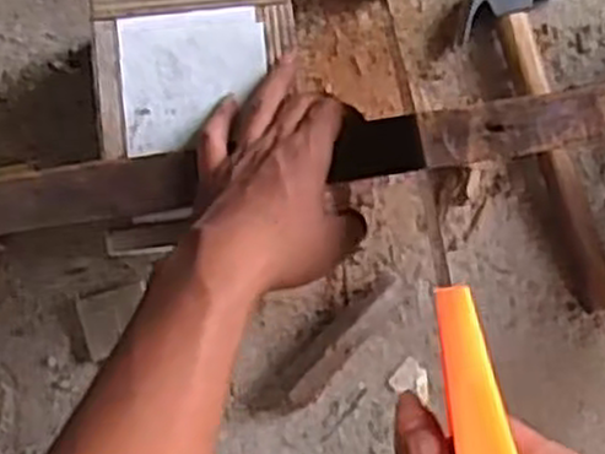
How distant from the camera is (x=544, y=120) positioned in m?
0.545

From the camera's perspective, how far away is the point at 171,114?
56.5 cm

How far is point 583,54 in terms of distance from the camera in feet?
2.315

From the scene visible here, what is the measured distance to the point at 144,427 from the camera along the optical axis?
340 mm

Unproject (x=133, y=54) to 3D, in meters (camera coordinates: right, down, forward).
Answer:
(-0.101, -0.103, 0.564)

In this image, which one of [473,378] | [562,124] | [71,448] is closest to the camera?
[71,448]

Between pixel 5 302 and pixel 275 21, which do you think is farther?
pixel 5 302

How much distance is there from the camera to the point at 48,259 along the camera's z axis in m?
0.648

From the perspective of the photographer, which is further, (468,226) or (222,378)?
(468,226)

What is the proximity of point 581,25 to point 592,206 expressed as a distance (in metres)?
0.136

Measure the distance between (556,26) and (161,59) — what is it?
309 millimetres

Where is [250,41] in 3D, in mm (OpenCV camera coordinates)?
(-31, -112, 571)

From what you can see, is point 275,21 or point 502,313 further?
point 502,313

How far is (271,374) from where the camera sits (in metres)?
0.670

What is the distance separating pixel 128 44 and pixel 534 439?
33.1 cm

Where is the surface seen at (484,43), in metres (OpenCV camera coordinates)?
(0.133, -0.134, 0.688)

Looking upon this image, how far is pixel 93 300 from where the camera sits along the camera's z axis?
0.649 meters

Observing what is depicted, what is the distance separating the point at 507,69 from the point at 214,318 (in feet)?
1.234

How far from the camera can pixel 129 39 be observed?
0.564 meters

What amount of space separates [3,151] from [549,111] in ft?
1.191

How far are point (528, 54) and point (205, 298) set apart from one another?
37.1 cm

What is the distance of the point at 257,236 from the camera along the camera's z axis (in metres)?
0.455

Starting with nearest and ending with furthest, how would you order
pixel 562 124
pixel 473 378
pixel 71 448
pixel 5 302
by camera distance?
pixel 71 448
pixel 473 378
pixel 562 124
pixel 5 302
